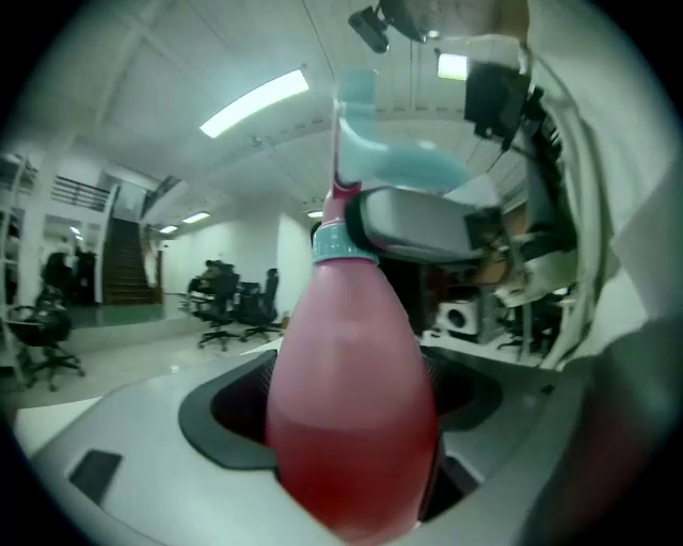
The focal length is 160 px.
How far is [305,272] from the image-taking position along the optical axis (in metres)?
3.71

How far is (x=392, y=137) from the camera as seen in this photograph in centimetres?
171.3

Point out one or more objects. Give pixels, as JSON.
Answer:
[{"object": "bottle", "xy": [347, 405]}, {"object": "teal collar", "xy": [345, 243]}]

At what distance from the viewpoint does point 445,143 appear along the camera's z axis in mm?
1666

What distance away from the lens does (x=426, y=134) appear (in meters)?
1.60
